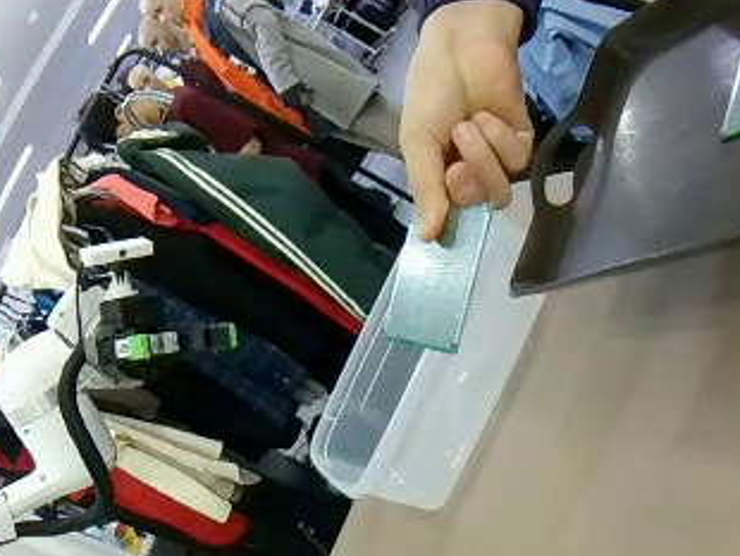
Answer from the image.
Guess how far point (x=99, y=36) is from the lens.
(A) 13.21 m
(B) 25.17 m
(C) 6.93 m
(D) 47.98 m
C
Depth of point (x=227, y=36) from the viewer?
(A) 1.98 m
(B) 1.14 m
(C) 5.92 m
(D) 3.42 m
D
Which sits closer to the camera, point (x=325, y=110) or point (x=512, y=82), in this frame?
(A) point (x=325, y=110)
(B) point (x=512, y=82)
B
What's the distance from my viewpoint to point (x=84, y=39)?
(A) 6.88 m
(B) 3.44 m
A
nearer the camera? point (x=683, y=521) or point (x=58, y=132)
(A) point (x=58, y=132)
(B) point (x=683, y=521)
B
